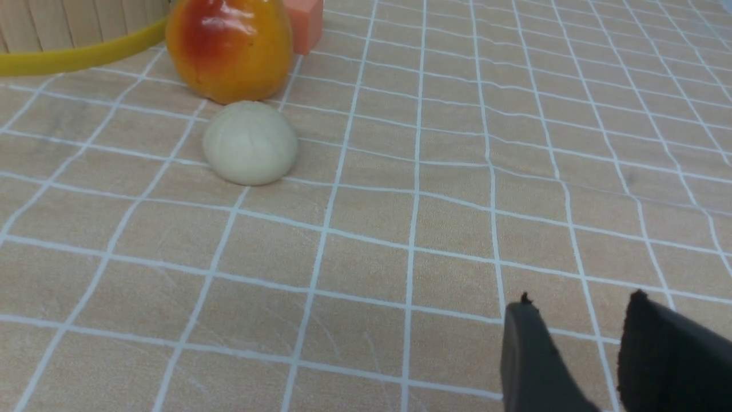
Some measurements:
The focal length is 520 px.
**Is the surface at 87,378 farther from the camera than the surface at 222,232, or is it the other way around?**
the surface at 222,232

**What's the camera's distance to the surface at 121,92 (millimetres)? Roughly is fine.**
about 344 millimetres

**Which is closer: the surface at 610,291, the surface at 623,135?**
the surface at 610,291

